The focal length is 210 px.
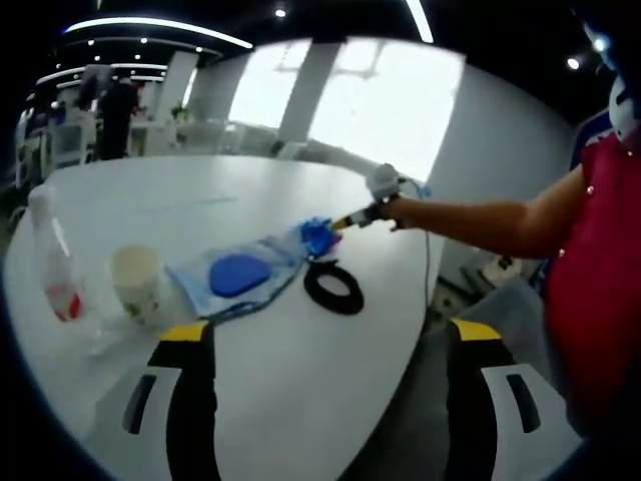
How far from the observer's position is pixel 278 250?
383mm

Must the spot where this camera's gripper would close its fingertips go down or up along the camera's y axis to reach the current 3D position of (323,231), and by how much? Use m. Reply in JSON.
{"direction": "up", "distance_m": 0.057}

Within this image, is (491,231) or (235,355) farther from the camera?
(491,231)

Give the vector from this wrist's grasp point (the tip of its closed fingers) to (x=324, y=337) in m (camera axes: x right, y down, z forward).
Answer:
(-0.005, 0.087, 0.140)

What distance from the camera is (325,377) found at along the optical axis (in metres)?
0.208

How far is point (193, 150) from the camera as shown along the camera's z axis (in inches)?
75.33

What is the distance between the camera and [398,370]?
0.786ft

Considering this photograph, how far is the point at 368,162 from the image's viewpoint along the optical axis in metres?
2.501

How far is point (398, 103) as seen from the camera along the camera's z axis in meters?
2.119

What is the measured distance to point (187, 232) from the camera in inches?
13.89

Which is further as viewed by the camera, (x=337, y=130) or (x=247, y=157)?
(x=337, y=130)

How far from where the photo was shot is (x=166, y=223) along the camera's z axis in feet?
1.139

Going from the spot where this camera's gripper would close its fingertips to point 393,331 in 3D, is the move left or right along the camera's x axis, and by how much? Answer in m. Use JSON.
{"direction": "right", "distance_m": 0.106}

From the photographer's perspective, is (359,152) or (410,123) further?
(359,152)

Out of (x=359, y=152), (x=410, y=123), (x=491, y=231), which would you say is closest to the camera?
(x=491, y=231)

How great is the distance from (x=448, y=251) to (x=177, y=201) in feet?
7.890

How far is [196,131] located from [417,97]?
2571 millimetres

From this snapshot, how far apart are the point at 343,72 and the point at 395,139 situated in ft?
4.244

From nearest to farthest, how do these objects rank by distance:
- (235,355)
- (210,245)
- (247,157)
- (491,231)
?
1. (235,355)
2. (491,231)
3. (210,245)
4. (247,157)

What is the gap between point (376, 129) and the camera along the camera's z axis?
2353mm

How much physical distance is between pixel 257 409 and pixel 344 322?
0.185m

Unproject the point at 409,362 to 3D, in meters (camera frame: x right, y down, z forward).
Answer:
(0.122, 0.194, 0.266)

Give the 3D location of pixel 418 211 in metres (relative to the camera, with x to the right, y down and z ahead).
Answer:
(0.178, -0.047, 0.400)

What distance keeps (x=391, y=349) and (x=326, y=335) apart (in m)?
0.102

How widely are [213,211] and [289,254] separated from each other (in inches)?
9.56

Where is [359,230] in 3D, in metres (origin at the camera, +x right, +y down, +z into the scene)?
(0.092, -0.013, 0.657)

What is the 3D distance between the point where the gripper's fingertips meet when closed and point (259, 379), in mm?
136
